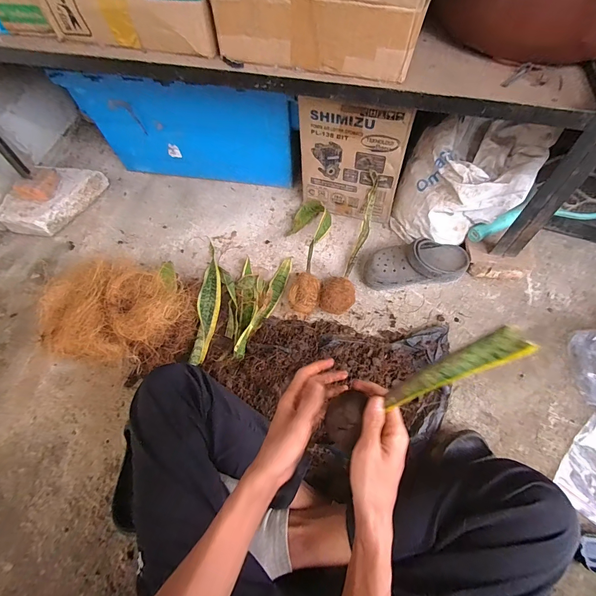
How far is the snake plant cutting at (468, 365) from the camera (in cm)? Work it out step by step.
Edges: (384, 406), (538, 345)
Real size ≈ 15.0 cm
Size in pixels = sqrt((538 - 384)^2 + (406 - 345)^2) = 166 px
Focal length ≈ 340 px
Distance = focal length * real size / size in pixels = 340 * 15.0 / 166 = 30.7 cm
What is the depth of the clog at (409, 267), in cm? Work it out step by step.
Edges: (361, 270), (469, 257)
Real size ≈ 25.2 cm
Size in pixels = sqrt((469 - 361)^2 + (270 - 257)^2) = 109 px
Distance = focal length * real size / size in pixels = 340 * 25.2 / 109 = 78.6 cm
